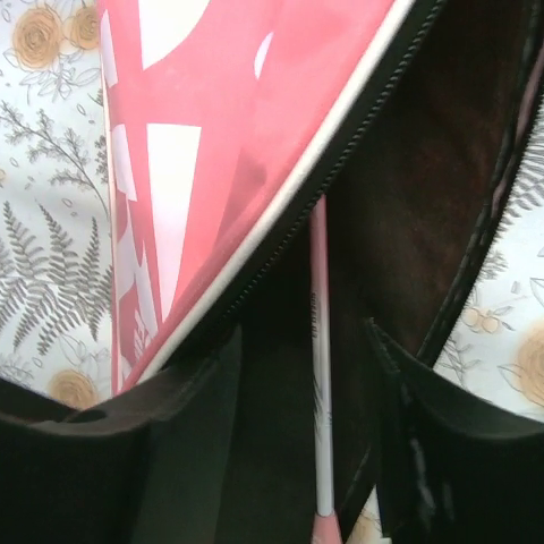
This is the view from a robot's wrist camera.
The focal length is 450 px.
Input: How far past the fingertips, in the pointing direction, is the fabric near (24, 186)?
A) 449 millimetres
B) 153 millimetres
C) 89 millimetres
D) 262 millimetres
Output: B) 153 millimetres
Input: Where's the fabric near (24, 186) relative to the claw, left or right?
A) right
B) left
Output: B) left
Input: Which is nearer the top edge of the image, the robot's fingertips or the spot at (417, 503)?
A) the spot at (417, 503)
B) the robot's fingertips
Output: B) the robot's fingertips
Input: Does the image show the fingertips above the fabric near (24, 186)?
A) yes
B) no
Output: B) no
